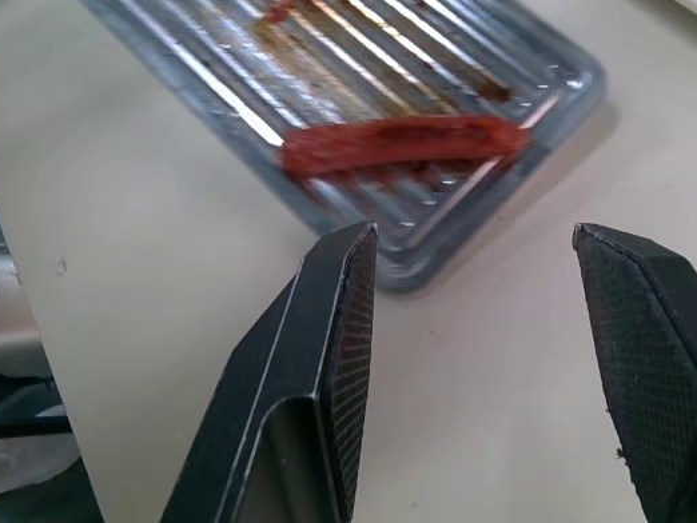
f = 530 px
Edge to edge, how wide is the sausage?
Roughly 20 mm
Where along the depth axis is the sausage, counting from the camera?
Roughly 229 mm
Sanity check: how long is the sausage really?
Roughly 110 mm
